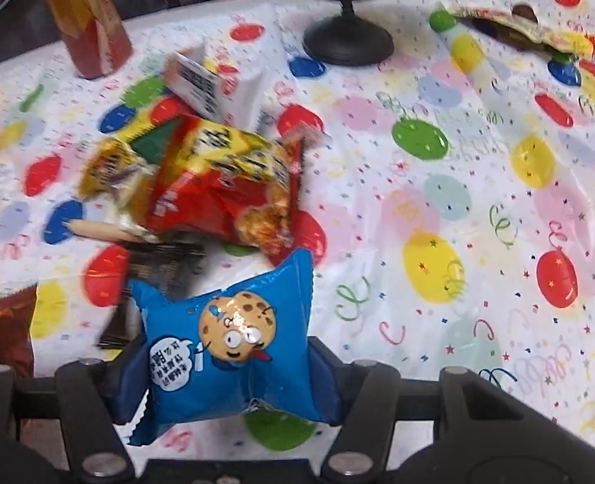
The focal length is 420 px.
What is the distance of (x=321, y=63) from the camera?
1.270 feet

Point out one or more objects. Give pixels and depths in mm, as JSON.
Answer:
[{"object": "blue cookie packet", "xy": [226, 342], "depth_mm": 121}, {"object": "drink bottle", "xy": [83, 17], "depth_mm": 348}]

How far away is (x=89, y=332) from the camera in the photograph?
0.239m

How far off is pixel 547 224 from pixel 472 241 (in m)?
0.068

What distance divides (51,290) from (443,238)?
10.73 inches

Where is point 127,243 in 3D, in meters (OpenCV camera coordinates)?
(-0.105, 0.001, 0.245)

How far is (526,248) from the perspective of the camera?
0.258 meters

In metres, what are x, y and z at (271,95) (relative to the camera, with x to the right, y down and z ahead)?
(-0.021, -0.131, 0.361)

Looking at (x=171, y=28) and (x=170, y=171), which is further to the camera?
(x=171, y=28)

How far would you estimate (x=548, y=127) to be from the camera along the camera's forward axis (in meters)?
0.305

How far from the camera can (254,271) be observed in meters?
0.260

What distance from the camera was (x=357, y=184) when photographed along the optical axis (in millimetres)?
295

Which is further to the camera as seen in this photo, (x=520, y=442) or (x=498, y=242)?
(x=498, y=242)

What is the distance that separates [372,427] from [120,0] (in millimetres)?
3105

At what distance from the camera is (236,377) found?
0.121 m

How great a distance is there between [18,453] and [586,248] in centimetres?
32.7

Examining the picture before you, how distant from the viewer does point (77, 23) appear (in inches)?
13.81

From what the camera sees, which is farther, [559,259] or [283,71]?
[283,71]
